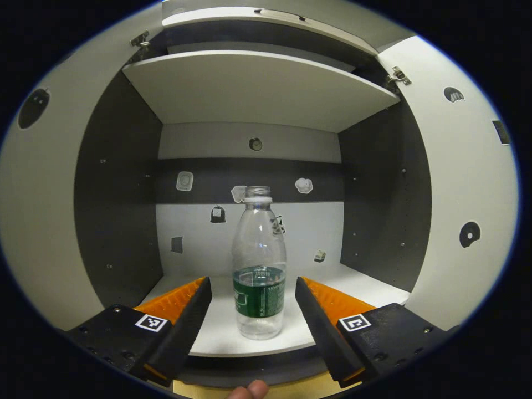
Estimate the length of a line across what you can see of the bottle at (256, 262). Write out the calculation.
Real span: about 5.7 cm
Opposite edges: (232, 264), (286, 261)
Apparent span = sqrt((286 - 232)^2 + (264 - 261)^2) = 54 px
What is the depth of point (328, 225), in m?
0.457
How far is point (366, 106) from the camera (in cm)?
27.8
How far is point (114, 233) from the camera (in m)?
0.195
